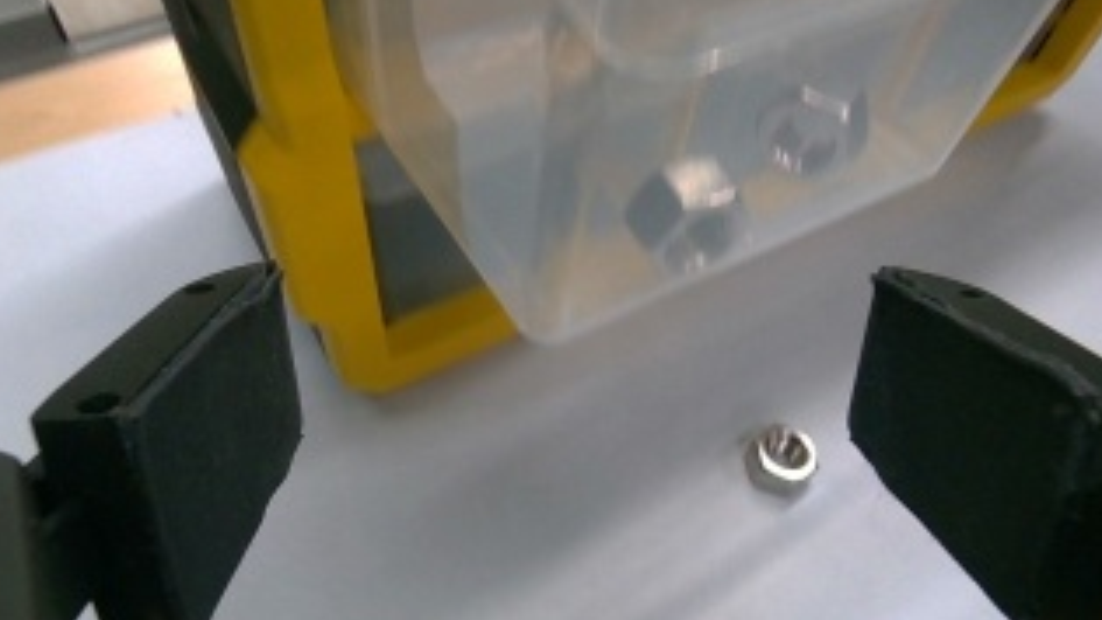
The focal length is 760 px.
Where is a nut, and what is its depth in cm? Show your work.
Pixel: (781, 457)
Endpoints: (746, 458), (816, 458)
Size in the image = 816 − 746 = 70 px
Actual size ≈ 2.4 cm
Distance from the camera = focal length × actual size / size in the image = 760 × 2.4 / 70 = 26.1 cm
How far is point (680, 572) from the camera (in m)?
0.242
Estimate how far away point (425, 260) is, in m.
0.245
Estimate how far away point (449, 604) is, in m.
0.233
